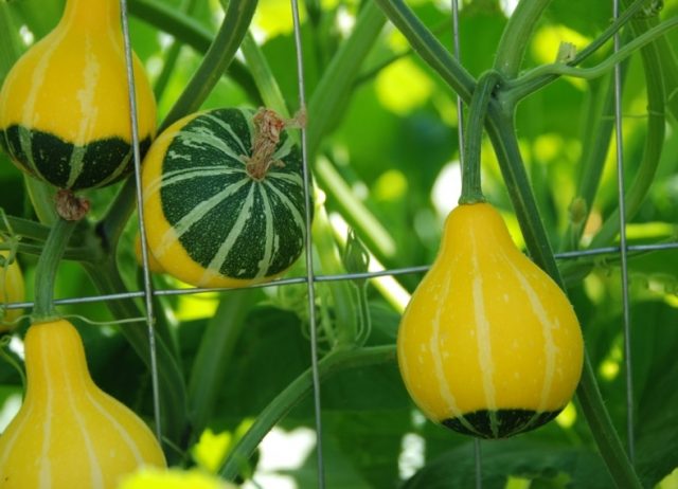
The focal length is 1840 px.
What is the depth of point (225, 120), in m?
0.824
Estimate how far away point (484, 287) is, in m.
0.746
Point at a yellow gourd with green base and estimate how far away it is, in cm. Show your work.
Pixel: (486, 319)
Endpoints: (480, 77), (499, 436)
Apparent size = sqrt((499 - 480)^2 + (436 - 77)^2) = 360 px
True size ≈ 14.6 cm
Distance = focal length * true size / apparent size = 1840 * 14.6 / 360 = 74.6 cm
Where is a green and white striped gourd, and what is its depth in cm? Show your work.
Pixel: (225, 199)
Endpoints: (220, 286), (229, 108)
Apparent size = sqrt((229 - 220)^2 + (286 - 108)^2) = 178 px
True size ≈ 7.9 cm
Distance = focal length * true size / apparent size = 1840 * 7.9 / 178 = 81.7 cm
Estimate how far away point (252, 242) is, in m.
0.812
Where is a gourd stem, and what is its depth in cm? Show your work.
Pixel: (476, 139)
Endpoints: (466, 203), (487, 71)
Apparent size = sqrt((487 - 466)^2 + (203 - 71)^2) = 134 px
True size ≈ 5.5 cm
Distance = focal length * true size / apparent size = 1840 * 5.5 / 134 = 75.5 cm
